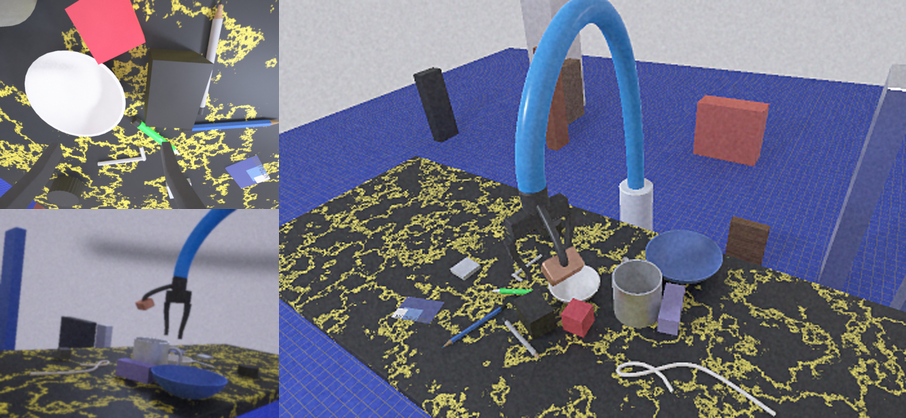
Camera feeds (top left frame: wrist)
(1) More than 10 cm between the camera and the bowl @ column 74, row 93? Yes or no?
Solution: Yes.
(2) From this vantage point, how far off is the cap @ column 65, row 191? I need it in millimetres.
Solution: 248 mm.
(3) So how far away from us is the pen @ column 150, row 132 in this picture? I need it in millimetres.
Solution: 200 mm.
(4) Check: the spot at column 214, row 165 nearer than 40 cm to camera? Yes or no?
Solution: Yes.
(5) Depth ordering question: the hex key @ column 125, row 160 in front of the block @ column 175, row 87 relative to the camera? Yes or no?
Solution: No.
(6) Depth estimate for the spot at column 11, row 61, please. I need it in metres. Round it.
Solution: 0.16 m.
